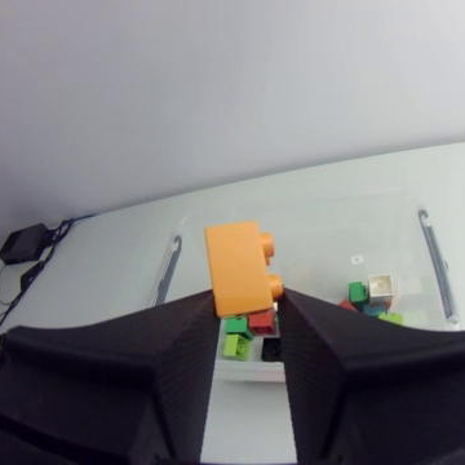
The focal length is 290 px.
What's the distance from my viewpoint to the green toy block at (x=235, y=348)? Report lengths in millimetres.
Maybe 361 mm.

